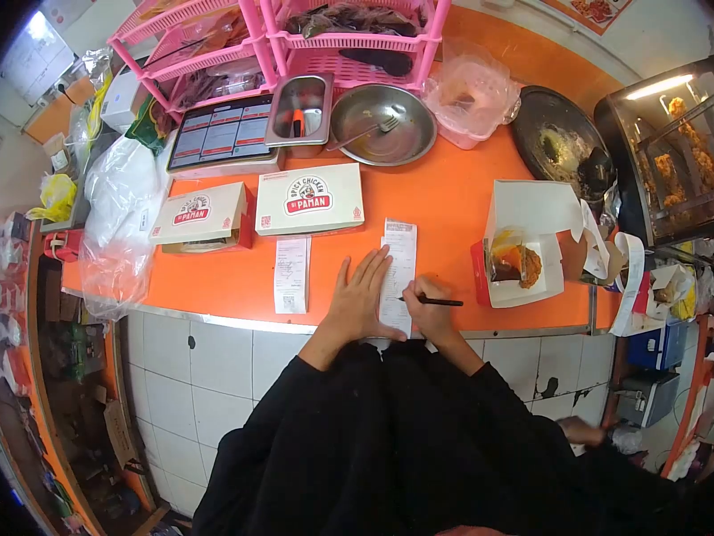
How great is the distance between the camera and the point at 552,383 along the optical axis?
125.7 centimetres

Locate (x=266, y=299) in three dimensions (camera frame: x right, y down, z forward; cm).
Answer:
(-16.1, 5.6, 46.9)

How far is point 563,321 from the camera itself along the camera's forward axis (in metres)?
0.46

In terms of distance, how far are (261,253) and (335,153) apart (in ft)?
0.79

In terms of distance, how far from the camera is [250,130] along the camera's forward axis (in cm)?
46.1

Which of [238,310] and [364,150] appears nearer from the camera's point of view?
[238,310]

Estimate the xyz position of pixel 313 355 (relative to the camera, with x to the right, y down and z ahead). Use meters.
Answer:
(-0.064, 0.129, 0.386)

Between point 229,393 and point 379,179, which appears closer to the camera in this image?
point 379,179

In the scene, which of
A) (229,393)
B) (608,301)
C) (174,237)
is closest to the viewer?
(174,237)

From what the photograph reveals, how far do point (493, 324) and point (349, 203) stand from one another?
0.35 m

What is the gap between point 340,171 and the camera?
0.43m

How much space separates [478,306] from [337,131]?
0.44 meters

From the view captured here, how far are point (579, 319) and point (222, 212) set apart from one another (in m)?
0.75

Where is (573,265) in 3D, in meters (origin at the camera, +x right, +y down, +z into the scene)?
(0.478, -0.006, 0.470)

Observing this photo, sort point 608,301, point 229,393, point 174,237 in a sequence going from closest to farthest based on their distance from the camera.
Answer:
point 174,237
point 608,301
point 229,393

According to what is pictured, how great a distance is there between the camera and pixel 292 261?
18.63 inches

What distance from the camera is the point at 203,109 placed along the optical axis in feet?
1.54

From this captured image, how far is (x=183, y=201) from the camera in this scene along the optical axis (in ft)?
1.37

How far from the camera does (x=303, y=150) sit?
50.0cm

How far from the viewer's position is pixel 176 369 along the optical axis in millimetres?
1262

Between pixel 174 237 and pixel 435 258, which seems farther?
pixel 435 258

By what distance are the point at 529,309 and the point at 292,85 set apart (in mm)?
654

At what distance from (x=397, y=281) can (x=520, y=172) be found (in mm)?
381
